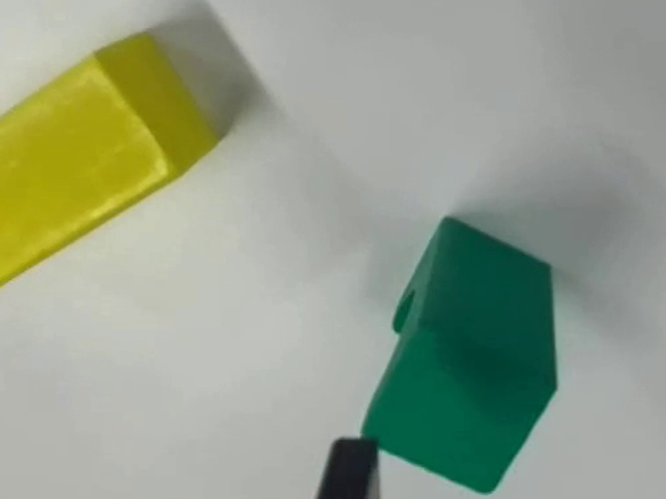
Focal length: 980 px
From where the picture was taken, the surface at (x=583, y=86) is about 218mm away.
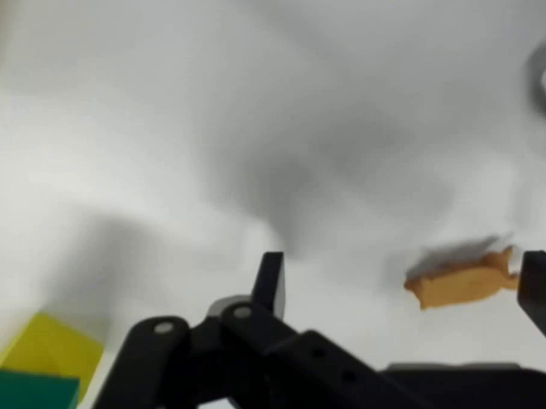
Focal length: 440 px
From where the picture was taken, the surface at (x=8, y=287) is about 172mm away.
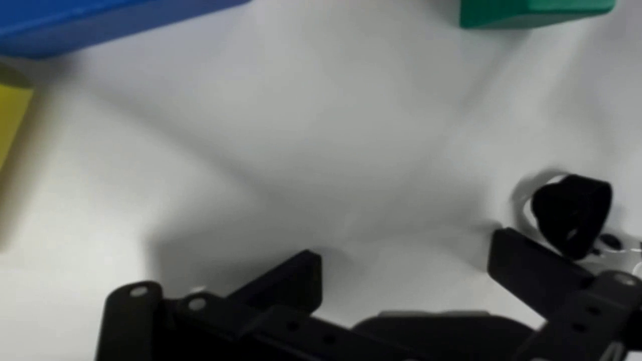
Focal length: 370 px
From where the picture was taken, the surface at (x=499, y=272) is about 151mm away.
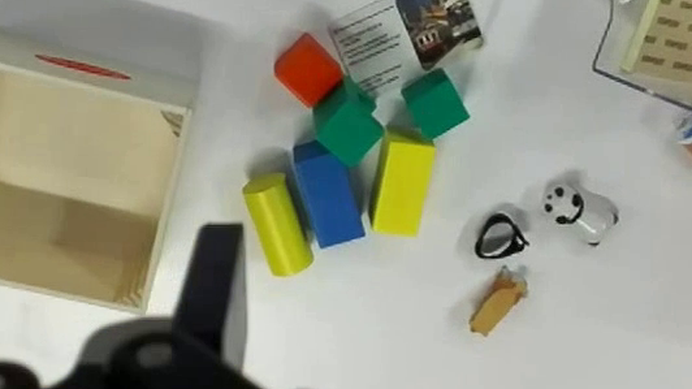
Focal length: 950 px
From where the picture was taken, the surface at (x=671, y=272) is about 656mm away.
